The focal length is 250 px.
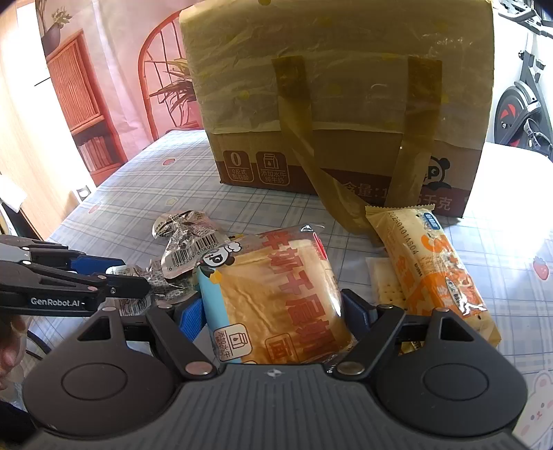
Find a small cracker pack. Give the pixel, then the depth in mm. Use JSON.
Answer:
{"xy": [386, 287], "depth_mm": 167}

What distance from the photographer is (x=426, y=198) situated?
0.217 m

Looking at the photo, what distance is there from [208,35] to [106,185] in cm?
37.3

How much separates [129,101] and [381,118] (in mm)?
664

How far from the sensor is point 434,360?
0.052m

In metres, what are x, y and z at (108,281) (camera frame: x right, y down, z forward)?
(-0.116, 0.036, 0.154)

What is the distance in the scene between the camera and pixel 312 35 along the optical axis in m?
0.159

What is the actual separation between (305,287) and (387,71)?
6.64 inches

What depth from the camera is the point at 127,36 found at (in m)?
0.431

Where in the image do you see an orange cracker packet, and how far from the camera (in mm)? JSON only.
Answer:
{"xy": [438, 267], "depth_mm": 127}

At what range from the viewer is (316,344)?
0.108 m

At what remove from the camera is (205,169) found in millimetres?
382

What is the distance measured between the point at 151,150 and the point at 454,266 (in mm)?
585

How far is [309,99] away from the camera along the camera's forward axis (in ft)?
0.657

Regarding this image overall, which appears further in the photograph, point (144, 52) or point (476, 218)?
point (144, 52)

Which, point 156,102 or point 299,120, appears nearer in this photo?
point 299,120

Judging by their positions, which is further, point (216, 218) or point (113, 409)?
point (216, 218)

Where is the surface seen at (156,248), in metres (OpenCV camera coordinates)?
(-0.128, 0.019, 0.263)

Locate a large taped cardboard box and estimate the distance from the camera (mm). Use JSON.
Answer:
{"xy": [328, 104], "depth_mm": 197}

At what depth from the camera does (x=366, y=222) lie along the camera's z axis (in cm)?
19.8

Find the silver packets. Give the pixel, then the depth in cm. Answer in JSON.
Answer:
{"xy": [186, 242], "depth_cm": 22.6}
